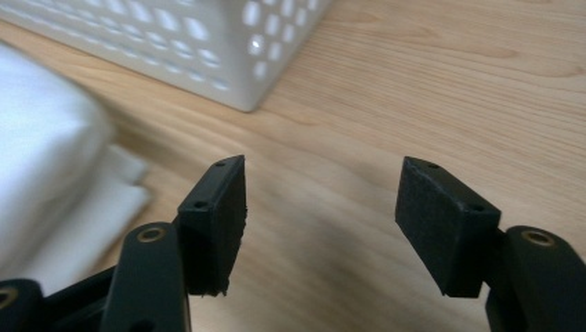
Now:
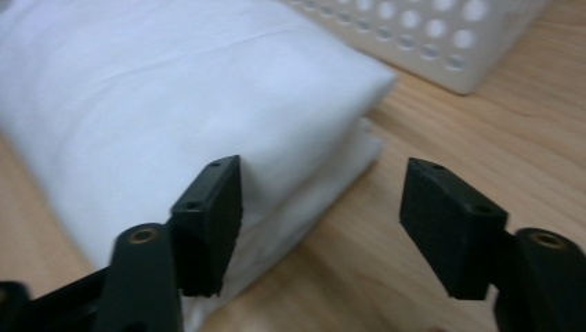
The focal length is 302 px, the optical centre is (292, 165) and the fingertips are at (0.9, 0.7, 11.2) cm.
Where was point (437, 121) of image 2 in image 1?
[220, 146]
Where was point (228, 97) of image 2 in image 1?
out of view
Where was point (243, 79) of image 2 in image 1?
out of view
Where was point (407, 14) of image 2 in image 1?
[151, 36]
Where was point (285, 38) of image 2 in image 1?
out of view
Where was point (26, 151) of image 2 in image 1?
out of view
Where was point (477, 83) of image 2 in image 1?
[261, 97]
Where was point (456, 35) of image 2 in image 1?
[201, 55]
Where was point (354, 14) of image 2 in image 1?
[112, 38]
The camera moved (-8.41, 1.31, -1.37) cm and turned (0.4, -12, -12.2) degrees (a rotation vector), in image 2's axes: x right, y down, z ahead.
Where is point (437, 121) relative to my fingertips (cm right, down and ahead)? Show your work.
In image 1: (220, 146)
Lens distortion: small
Corrected for the turn = (220, 146) rotated by (-0.4, 12, 12.2) degrees = (289, 141)
Parallax in x = 289 − 437 = -148 px
Pixels from centre = 289 − 292 = -3 px
Depth = (focal length × move right − pixels from centre × move ahead) ÷ parallax = (302 × (-8.41) − (-3) × (-1.37)) ÷ (-148) = (-2539.82 − 4.11) ÷ (-148) = -2543.93 ÷ (-148) = 17.2 cm
Right of the camera = (x − centre x) × depth ÷ focal length = (437 − 292) × 17.2 ÷ 302 = 8.3 cm
Down from the camera = (y − centre y) × depth ÷ focal length = (121 − 165) × 17.2 ÷ 302 = -2.5 cm
From the fingertips = (right, down, depth) − fingertips = (8.3, -2.5, 17.2) − (0.9, 0.7, 11.2) = (7.4, -3.2, 6.0) cm
Is that point where the fingertips would close? no
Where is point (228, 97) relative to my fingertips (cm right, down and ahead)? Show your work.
In image 1: out of view, so can't triangulate
Depth ≈ 11.8 cm
Right of the camera = (x − centre x) × depth ÷ focal length = (228 − 292) × 11.8 ÷ 302 = -2.5 cm
Down from the camera = (y − centre y) × depth ÷ focal length = (97 − 165) × 11.8 ÷ 302 = -2.7 cm
From the fingertips = (right, down, depth) − fingertips = (-2.5, -2.7, 11.8) − (0.9, 0.7, 11.2) = (-3.4, -3.4, 0.6) cm
Is that point where the fingertips would close? no
